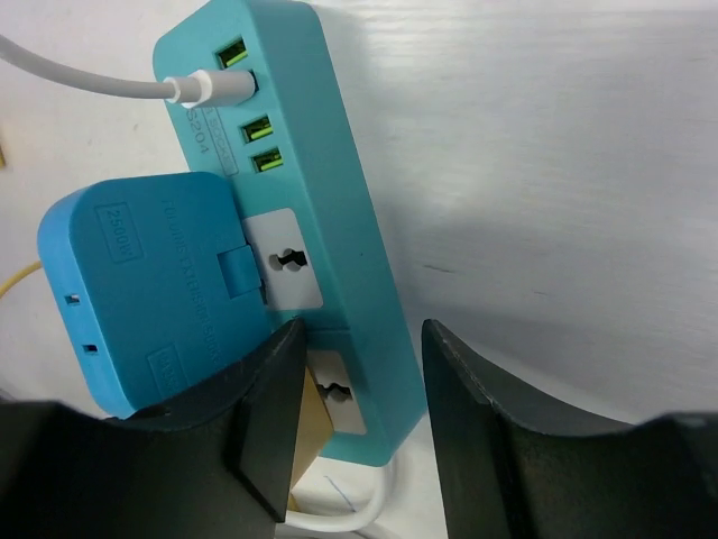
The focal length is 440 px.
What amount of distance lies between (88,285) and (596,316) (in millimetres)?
136

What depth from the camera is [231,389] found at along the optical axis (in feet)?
0.284

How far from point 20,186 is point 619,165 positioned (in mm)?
356

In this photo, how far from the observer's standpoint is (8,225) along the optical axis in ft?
1.091

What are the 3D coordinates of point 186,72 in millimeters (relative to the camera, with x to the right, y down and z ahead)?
(-56, -63, 135)

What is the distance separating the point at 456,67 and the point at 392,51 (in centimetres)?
2.1

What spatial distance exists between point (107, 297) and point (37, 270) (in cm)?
29.9

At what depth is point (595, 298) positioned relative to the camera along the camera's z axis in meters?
0.129

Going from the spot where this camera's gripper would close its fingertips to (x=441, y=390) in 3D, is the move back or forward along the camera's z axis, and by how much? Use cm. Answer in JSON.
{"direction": "back", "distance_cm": 4.1}

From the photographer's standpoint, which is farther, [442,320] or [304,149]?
[442,320]

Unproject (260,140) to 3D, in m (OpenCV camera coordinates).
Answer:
(-0.032, -0.040, 0.130)

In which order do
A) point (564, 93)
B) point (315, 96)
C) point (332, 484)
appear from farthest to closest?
point (332, 484) > point (315, 96) > point (564, 93)

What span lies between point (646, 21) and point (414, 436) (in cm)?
15.9

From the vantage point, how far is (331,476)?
0.750ft

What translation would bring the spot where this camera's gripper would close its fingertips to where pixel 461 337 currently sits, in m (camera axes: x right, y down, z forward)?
(0.035, 0.004, 0.008)

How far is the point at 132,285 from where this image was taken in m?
0.110

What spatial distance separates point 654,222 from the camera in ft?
0.374

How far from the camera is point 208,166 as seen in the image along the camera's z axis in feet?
0.470

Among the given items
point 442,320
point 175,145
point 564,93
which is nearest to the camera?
point 564,93

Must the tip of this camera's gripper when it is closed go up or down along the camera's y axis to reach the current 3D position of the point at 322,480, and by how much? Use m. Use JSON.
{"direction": "down", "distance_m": 0.090}

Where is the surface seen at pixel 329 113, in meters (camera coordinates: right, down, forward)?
(-0.012, -0.051, 0.140)

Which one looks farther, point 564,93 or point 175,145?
point 175,145

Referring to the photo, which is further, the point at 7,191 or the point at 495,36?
the point at 7,191

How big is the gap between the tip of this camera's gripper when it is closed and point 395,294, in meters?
0.020

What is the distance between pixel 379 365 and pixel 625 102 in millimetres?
103

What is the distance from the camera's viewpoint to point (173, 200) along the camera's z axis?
0.121 m

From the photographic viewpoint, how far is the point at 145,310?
0.367ft
